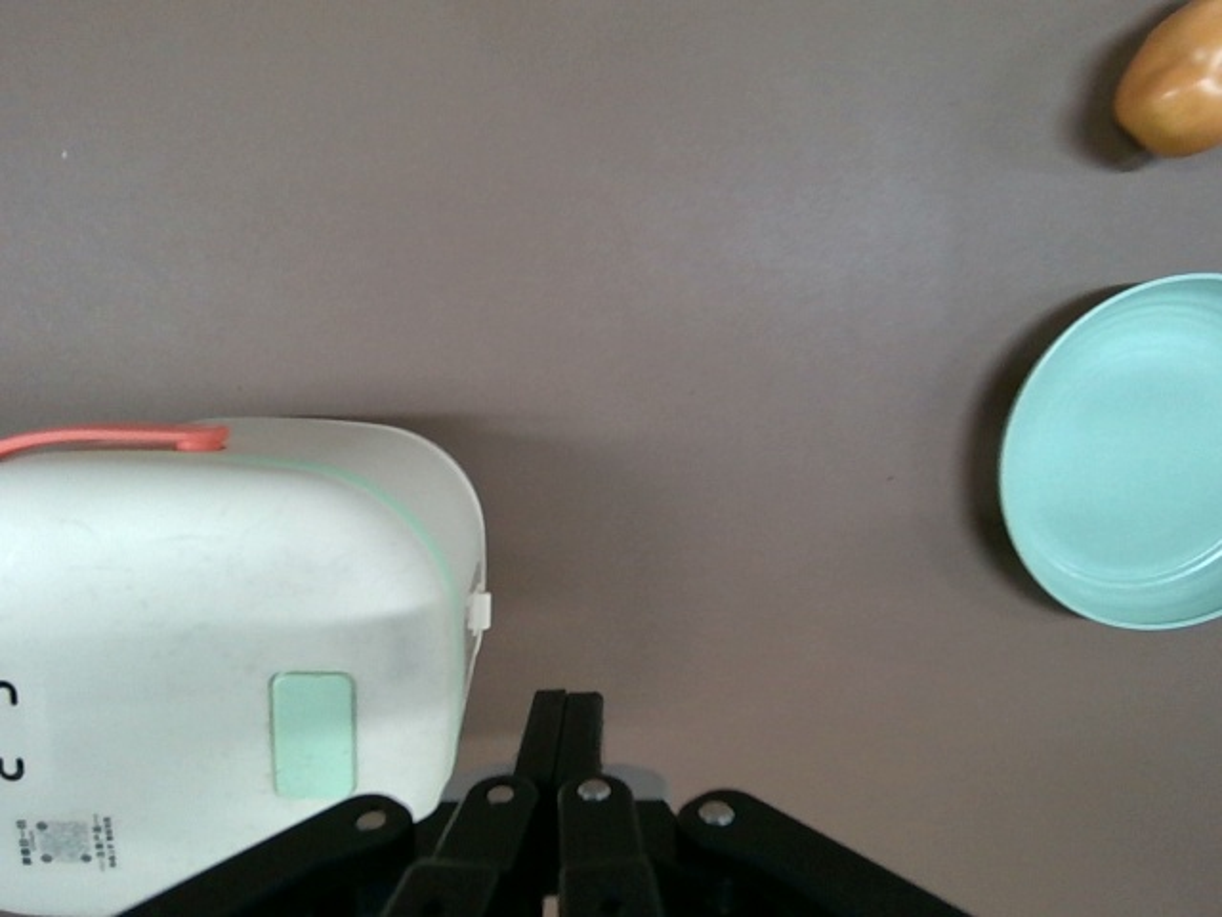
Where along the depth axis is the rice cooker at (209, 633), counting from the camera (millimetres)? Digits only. 224
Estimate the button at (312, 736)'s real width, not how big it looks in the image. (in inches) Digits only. 1.0
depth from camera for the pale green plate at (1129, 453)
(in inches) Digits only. 16.4
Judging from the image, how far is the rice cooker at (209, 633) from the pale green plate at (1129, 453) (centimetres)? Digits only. 46.2
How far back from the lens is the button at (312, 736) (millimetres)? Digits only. 233
